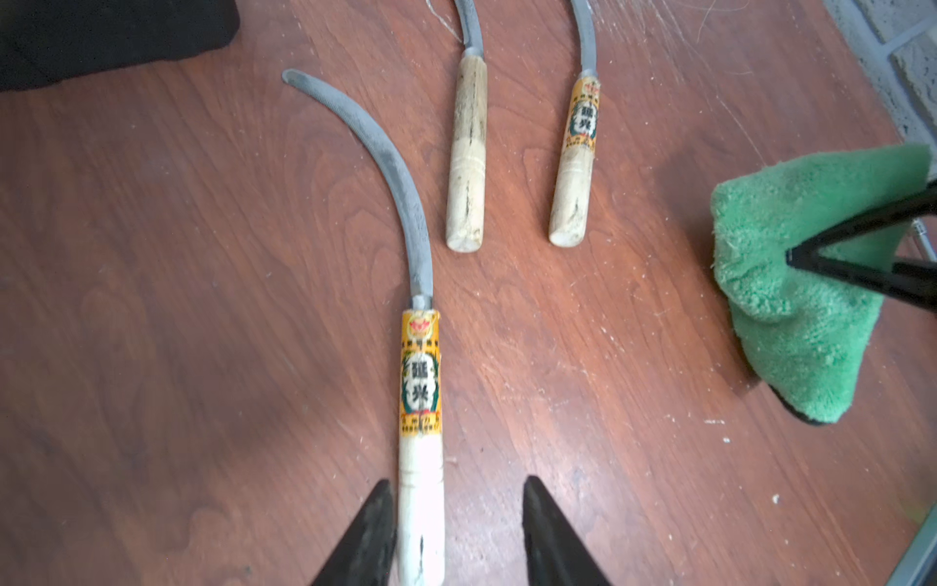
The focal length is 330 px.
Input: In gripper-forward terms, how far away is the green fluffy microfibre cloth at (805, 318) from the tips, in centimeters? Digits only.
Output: 12
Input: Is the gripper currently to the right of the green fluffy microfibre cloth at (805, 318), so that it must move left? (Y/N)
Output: N
